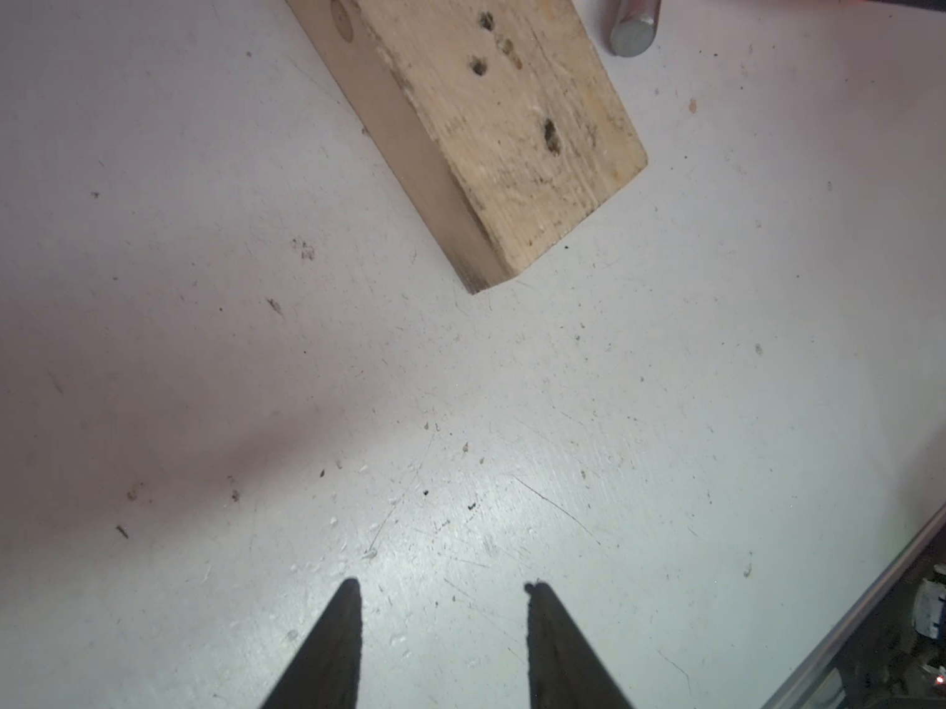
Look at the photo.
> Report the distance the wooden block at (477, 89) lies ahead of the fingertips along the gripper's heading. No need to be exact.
Approximately 11 cm
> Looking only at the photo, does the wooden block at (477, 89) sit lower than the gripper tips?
No
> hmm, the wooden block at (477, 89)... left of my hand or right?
Right
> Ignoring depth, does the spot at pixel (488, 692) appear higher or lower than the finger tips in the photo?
Lower
